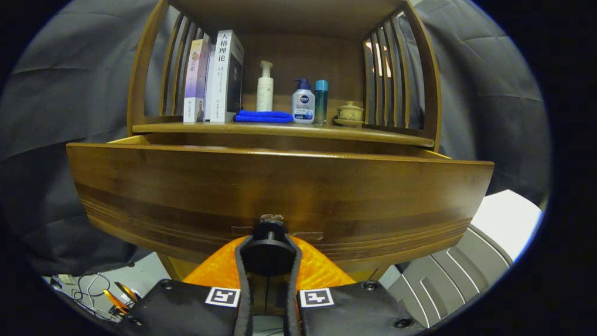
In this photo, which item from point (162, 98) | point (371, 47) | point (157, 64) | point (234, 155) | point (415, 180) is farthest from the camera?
point (157, 64)

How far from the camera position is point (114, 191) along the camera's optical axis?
5.30 inches

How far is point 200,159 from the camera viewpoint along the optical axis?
0.440 feet

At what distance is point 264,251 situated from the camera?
0.375ft

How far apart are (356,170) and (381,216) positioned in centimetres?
6.4

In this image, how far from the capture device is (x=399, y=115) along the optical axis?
0.396 meters

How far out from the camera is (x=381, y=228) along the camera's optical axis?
0.569 ft

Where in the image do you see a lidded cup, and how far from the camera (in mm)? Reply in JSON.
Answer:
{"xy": [350, 114], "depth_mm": 494}

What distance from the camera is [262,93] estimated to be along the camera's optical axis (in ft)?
1.499

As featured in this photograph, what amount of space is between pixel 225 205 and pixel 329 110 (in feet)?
1.706

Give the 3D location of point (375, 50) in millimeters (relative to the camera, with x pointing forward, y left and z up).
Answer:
(441, -250, 397)

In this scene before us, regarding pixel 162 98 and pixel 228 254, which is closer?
pixel 228 254

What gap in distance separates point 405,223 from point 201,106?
457 millimetres

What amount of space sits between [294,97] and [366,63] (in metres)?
0.307

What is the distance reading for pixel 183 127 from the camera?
0.244 m

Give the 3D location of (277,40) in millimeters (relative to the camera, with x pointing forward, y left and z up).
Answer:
(501, 53, 483)

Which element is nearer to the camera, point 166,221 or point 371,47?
point 166,221

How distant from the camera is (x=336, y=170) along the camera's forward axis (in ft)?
0.483
